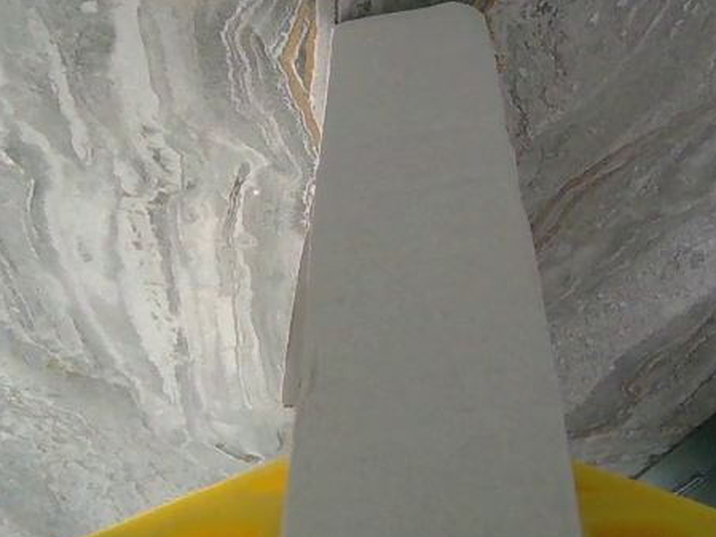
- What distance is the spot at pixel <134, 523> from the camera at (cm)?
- About 7.3 centimetres.
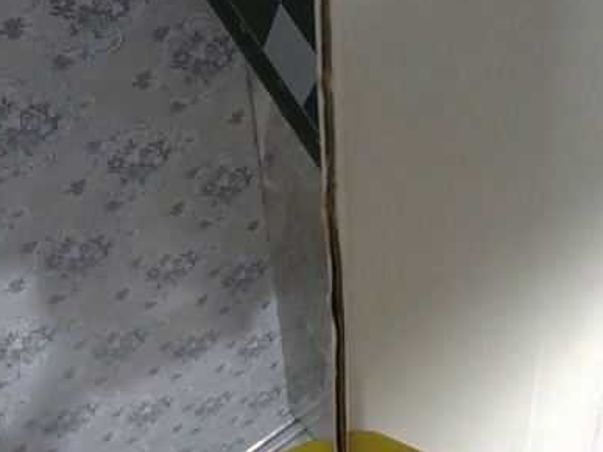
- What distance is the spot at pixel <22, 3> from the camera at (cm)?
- About 34.4 centimetres.
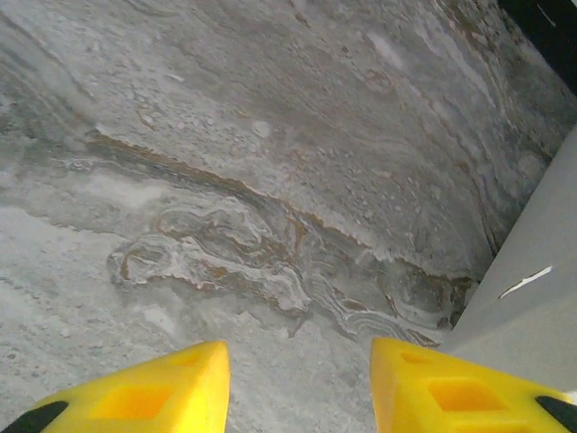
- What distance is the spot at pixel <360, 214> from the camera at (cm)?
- About 23.8 centimetres.
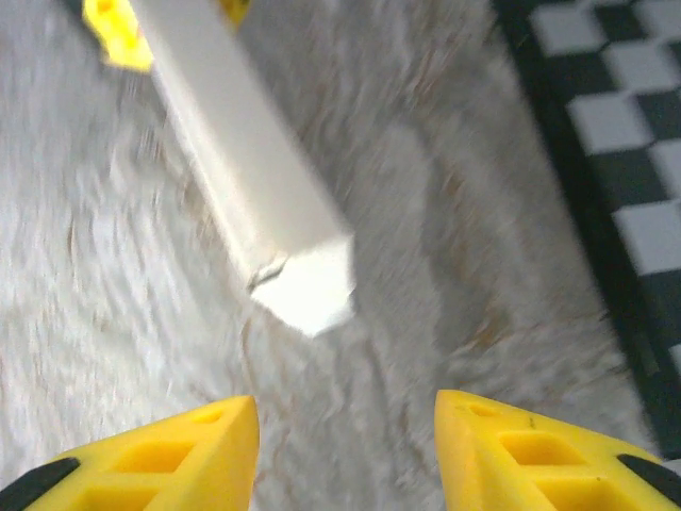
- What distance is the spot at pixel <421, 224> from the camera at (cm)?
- About 27.8 centimetres.
